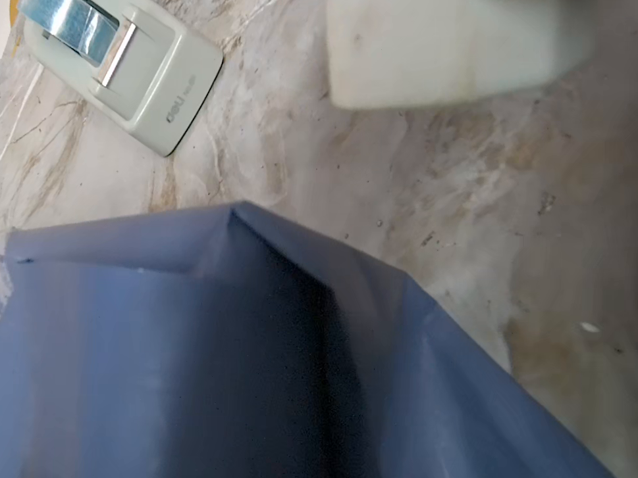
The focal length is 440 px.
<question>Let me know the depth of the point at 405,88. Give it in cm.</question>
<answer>Approx. 7.2 centimeters.</answer>
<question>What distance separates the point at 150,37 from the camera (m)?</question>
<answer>Approx. 0.172 meters.</answer>
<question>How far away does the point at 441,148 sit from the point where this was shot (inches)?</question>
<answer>Approx. 5.5 inches.</answer>
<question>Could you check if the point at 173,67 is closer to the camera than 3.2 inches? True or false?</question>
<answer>False.</answer>
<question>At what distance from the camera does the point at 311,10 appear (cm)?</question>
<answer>Approx. 17.8 centimeters.</answer>
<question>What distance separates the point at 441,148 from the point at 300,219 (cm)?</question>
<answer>Approx. 4.6 centimeters.</answer>
